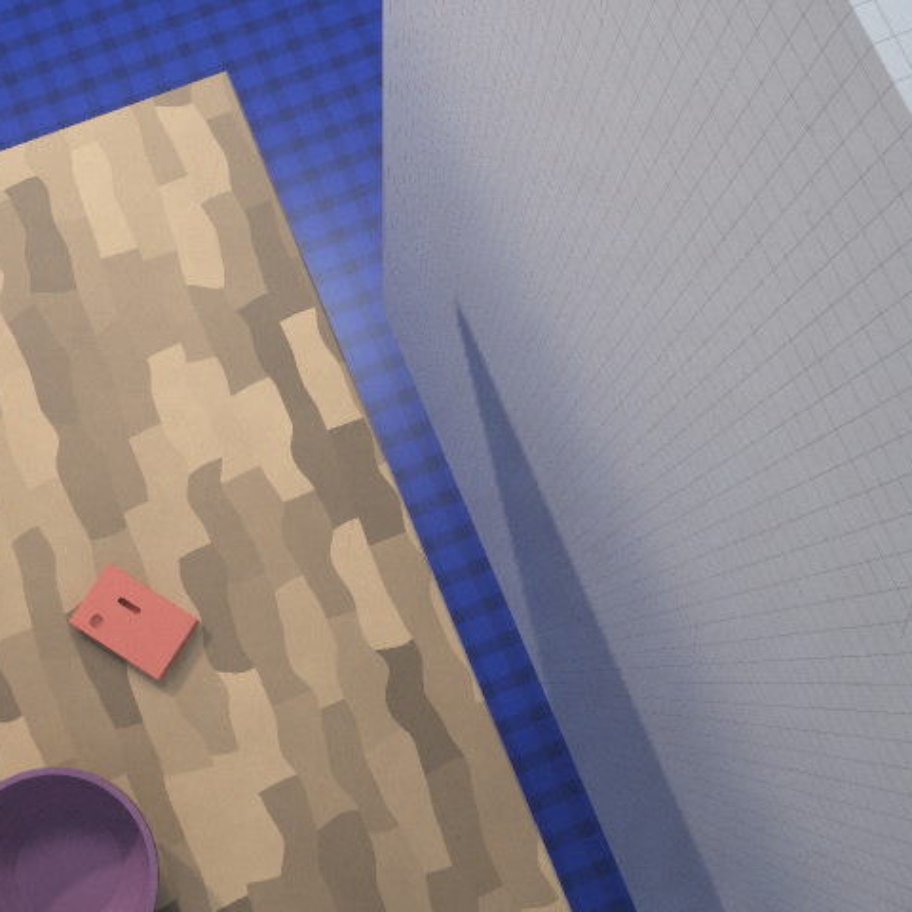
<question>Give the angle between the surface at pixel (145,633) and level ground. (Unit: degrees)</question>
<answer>Roughly 0 degrees</answer>
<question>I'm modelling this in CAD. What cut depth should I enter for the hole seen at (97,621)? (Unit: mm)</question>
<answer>Roughly 4 millimeters</answer>
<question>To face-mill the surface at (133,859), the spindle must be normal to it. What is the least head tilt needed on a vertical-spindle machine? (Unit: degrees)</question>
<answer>Roughly 45 degrees</answer>
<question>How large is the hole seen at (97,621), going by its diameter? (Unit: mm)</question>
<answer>Roughly 10 millimeters</answer>
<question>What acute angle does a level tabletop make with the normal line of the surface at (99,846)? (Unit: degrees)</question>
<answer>Roughly 90 degrees</answer>
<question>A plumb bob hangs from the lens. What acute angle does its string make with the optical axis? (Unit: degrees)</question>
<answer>Roughly 13 degrees</answer>
